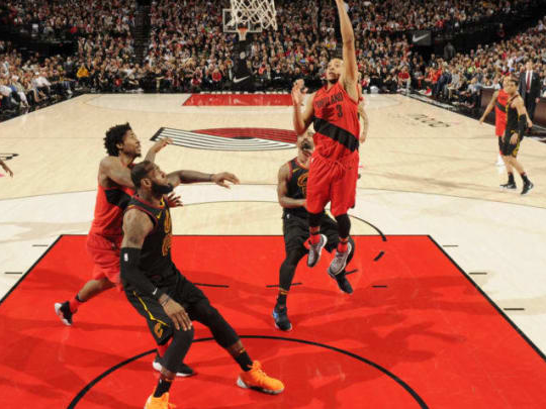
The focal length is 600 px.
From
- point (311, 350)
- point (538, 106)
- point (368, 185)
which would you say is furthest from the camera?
point (538, 106)

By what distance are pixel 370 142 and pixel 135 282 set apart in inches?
412

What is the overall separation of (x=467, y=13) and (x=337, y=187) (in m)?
29.1

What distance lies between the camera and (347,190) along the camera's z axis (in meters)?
4.87

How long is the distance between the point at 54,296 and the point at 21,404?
1.67 m

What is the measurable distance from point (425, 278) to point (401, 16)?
1079 inches

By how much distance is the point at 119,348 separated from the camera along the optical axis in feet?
13.9

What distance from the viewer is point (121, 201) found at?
4.20m

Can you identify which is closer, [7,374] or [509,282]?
[7,374]

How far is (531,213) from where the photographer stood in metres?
7.90

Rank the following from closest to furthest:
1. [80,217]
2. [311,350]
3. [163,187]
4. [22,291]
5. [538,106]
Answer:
[163,187] < [311,350] < [22,291] < [80,217] < [538,106]

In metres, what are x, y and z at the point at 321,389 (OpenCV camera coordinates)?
(0.30, 1.17, 3.79)

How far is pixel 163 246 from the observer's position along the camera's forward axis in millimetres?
3532

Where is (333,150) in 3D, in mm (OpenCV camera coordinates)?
(482, -432, 4826)

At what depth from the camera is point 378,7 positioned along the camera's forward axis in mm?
31314

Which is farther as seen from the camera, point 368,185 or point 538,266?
point 368,185

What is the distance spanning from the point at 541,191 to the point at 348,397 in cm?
657

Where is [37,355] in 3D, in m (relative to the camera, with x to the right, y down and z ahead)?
(-1.67, 1.08, 4.14)

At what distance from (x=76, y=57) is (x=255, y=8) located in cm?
1217

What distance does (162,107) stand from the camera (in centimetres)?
1944

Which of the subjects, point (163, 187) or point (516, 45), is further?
point (516, 45)

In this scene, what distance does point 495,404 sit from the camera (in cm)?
371

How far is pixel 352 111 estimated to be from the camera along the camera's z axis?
4.78m
